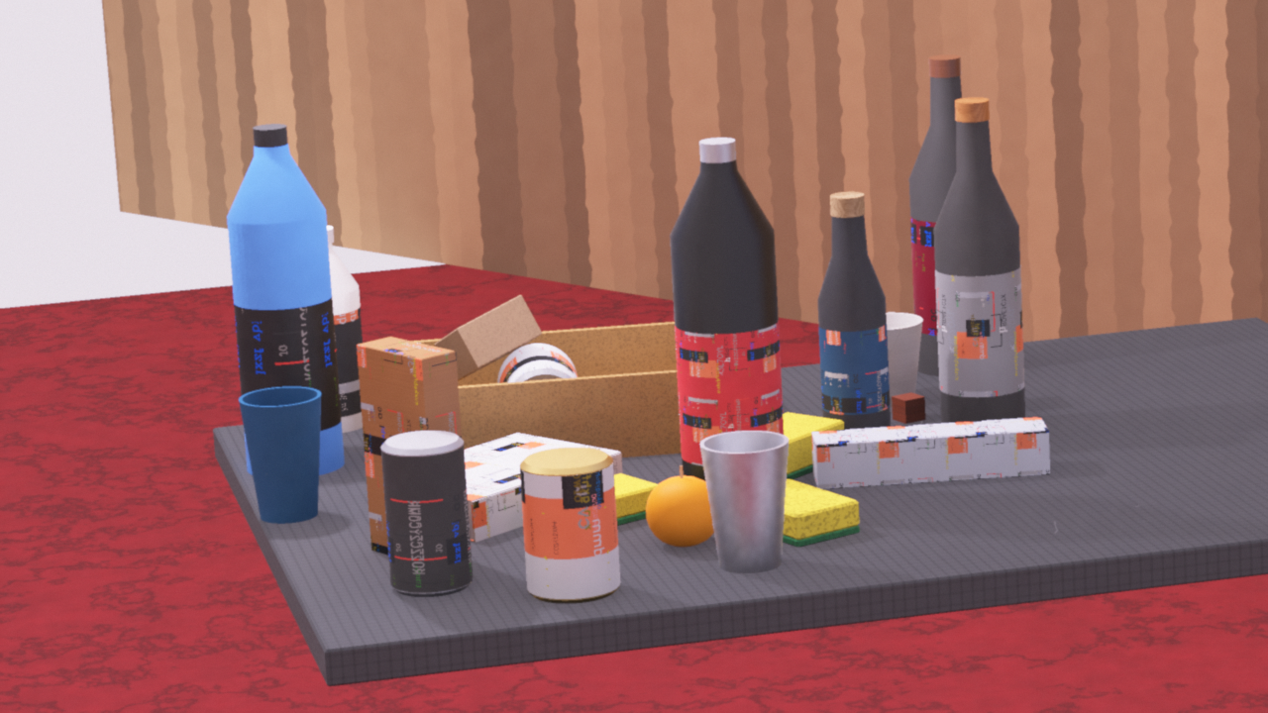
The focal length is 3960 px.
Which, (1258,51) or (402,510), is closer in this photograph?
(402,510)

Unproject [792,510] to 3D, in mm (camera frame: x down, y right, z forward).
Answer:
(126, 129, 3242)

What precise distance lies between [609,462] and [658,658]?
2457 mm

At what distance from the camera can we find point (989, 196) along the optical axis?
137.72 inches

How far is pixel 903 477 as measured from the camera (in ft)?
11.166

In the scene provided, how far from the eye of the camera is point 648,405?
3535 millimetres

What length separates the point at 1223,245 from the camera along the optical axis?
679.1 cm

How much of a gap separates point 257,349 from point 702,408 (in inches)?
17.11

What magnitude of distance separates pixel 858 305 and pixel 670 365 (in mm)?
313

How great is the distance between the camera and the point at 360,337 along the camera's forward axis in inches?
145.31

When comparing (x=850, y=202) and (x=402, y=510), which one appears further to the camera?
(x=850, y=202)

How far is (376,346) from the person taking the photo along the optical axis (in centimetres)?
324.3

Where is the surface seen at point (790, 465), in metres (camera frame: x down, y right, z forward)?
(0.095, 0.135, 3.433)

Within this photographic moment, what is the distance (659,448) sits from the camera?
3545mm

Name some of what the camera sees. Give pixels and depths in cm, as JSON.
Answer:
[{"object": "box", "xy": [930, 453], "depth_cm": 339.9}, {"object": "cup", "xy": [283, 451], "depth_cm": 337.0}]

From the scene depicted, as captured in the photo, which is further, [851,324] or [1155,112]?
[1155,112]

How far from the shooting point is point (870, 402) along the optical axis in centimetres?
348.7

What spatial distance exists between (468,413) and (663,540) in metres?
0.342
